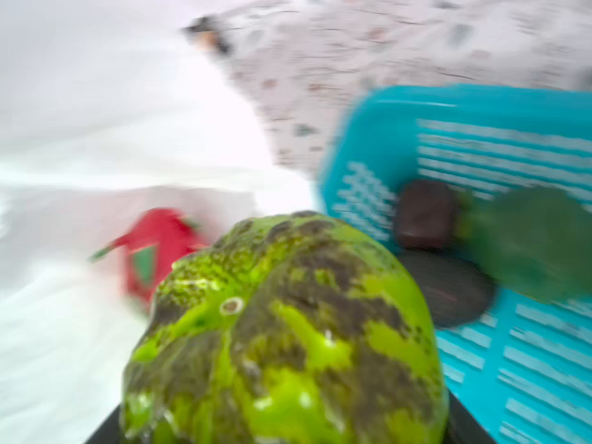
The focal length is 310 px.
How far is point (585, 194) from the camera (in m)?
0.199
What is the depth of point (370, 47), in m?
0.376
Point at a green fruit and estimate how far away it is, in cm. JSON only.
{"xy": [282, 355], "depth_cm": 5.5}
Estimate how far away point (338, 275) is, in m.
0.065
